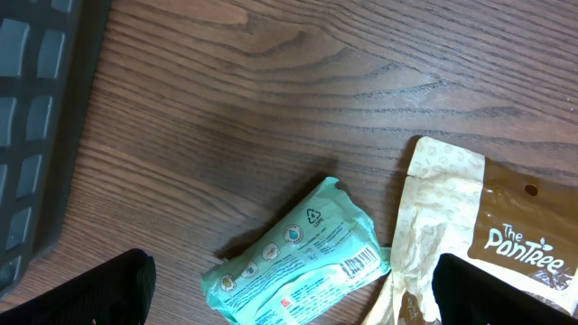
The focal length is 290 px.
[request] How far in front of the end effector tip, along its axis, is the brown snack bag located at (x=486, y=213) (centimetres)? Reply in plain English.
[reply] Approx. 7.2 centimeters.
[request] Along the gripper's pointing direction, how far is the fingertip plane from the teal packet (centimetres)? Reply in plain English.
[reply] It's 7.7 centimeters.
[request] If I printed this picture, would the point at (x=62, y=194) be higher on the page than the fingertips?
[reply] Yes.
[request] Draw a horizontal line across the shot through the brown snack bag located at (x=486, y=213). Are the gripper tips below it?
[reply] Yes.
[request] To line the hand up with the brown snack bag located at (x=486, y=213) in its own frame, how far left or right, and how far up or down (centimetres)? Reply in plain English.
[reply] You'd move 11.7 centimeters right and 3.1 centimeters down.
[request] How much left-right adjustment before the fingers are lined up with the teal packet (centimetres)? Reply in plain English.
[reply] Roughly 1.8 centimeters right.
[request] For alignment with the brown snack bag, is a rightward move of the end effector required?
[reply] yes
